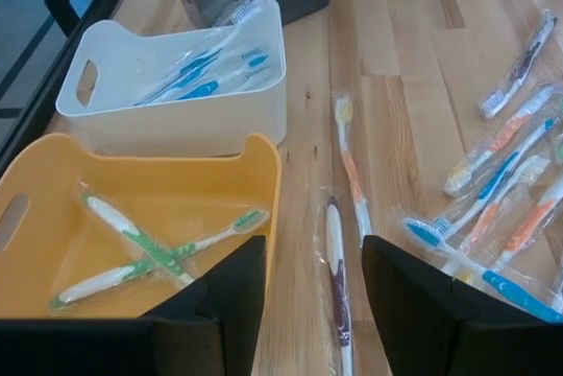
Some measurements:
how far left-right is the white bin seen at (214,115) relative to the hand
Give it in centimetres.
left by 7

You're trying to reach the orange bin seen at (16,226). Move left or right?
left

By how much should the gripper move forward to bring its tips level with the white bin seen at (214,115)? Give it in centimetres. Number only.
18

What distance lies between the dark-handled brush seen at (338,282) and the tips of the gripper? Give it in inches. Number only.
6

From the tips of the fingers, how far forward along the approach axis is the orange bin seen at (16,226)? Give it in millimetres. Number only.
125

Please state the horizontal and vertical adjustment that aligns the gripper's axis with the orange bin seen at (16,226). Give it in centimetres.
left by 21; down by 5

